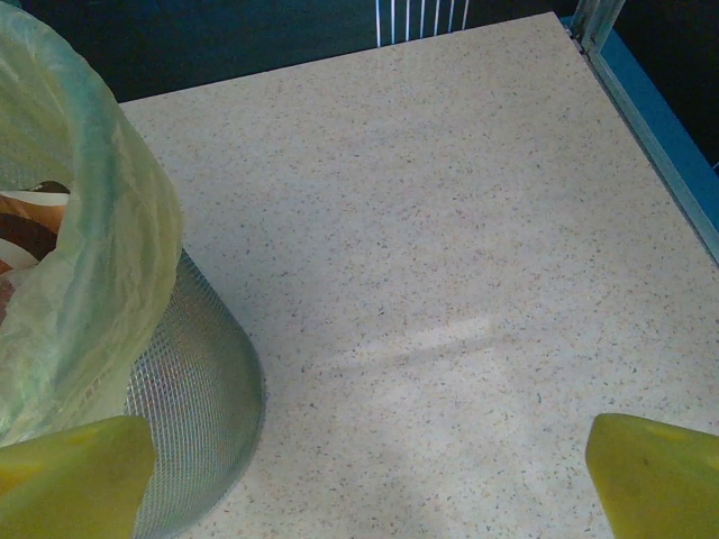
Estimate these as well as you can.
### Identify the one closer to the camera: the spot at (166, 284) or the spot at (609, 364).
the spot at (166, 284)

